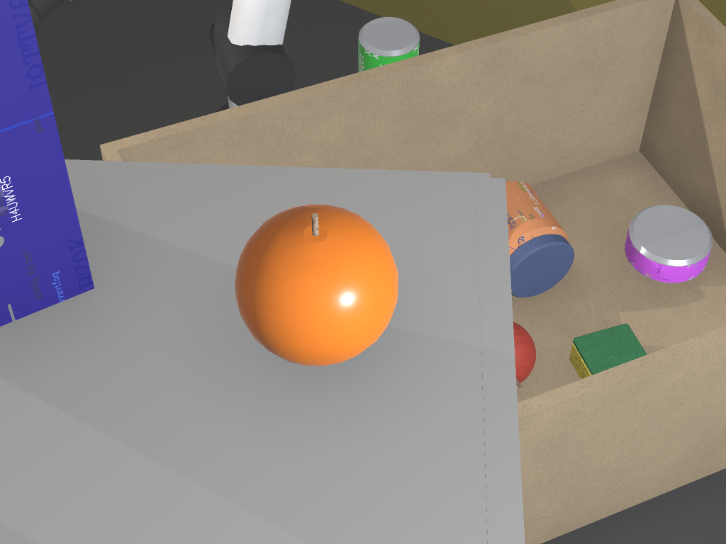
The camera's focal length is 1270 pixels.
Query: Camera-wise, the spot at pixel (651, 168) or the spot at pixel (341, 120), which is closer?
(A) the spot at pixel (341, 120) (B) the spot at pixel (651, 168)
Result: (A) the spot at pixel (341, 120)
Query: Camera-wise, the spot at pixel (66, 348) or the spot at pixel (384, 163), which is closer?
(A) the spot at pixel (384, 163) (B) the spot at pixel (66, 348)
Result: (B) the spot at pixel (66, 348)
Query: Camera-wise, the can at (668, 244) or the spot at pixel (636, 426), which is closer?
(A) the spot at pixel (636, 426) (B) the can at (668, 244)
Result: (A) the spot at pixel (636, 426)
Query: Give me the range from the camera to the spot at pixel (719, 142).
(A) 0.84 meters (B) 1.27 meters
Result: (B) 1.27 meters
Query: How far off is the spot at pixel (325, 154) from whoever took this picture?
(A) 0.73 meters (B) 0.43 meters (C) 1.22 meters
Result: (C) 1.22 meters
Query: Not the pixel distance, the real one: how far is the can at (668, 244) from the spot at pixel (341, 120)?
(A) 0.65 meters (B) 0.36 meters
Result: (B) 0.36 meters
Query: Distance, the spot at pixel (66, 348) to the spot at pixel (384, 163)?
(A) 0.77 meters (B) 0.48 meters
Result: (A) 0.77 meters
Query: Measure the straight-line distance from the spot at pixel (325, 154) to the spot at pixel (651, 168).
(A) 0.40 meters (B) 0.23 meters (C) 0.72 meters
Result: (A) 0.40 meters
